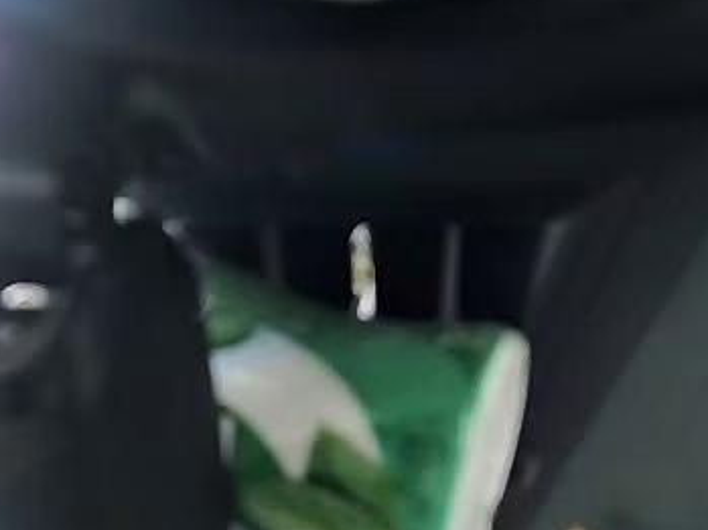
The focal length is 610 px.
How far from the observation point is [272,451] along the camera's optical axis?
0.081m

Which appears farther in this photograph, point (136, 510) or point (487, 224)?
point (487, 224)

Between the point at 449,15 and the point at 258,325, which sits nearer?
the point at 449,15

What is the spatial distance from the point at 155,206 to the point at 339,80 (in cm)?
2.7

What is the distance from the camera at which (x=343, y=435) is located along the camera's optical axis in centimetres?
8.0

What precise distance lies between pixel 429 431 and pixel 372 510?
0.014 meters

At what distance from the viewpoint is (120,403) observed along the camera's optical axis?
58 mm

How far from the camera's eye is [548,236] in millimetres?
90

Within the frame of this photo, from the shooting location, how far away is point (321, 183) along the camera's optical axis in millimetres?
68

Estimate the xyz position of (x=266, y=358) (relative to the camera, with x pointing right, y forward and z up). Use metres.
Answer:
(-0.012, 0.083, -0.013)

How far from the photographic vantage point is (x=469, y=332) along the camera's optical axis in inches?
3.35

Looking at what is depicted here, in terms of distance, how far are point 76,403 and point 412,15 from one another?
4.3cm

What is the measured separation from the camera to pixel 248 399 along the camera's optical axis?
0.082 metres

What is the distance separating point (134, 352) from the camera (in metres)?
0.060

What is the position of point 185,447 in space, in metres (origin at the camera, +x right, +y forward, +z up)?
(-0.020, 0.070, -0.021)

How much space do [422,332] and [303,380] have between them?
1.8 centimetres

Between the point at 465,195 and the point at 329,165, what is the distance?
18 millimetres

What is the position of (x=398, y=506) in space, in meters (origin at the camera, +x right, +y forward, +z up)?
(0.006, 0.080, -0.033)

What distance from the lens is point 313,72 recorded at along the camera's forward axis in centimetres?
5.4
